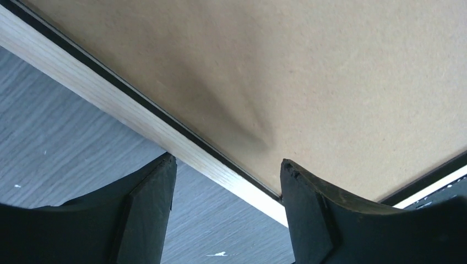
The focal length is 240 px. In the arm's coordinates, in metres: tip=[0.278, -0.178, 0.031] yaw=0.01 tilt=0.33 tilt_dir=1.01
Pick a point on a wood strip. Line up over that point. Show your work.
Wood strip: at (21, 40)
Spot straight below the gripper: (224, 148)
Offset right in the image: about -0.085 m
Offset up in the image: about 0.075 m
Image right, in the arm's axes = (cos(yaw), sin(yaw)) = (cos(0.01), sin(0.01)) = (1.000, 0.010)
Image up, in the arm's axes = (-sin(yaw), cos(yaw)) = (-0.010, 1.000)
Move = offset right * image right + offset up * image up = -0.085 * (1.000, 0.010) + 0.075 * (-0.010, 1.000) = (-0.086, 0.074) m
New position = tip + move = (0.278, -0.178) + (-0.086, 0.074) = (0.192, -0.104) m
Length of the move = sqrt((-0.086)^2 + 0.074^2) = 0.113 m
Lined up already (within 0.02 m)? 0.113 >= 0.02, so no
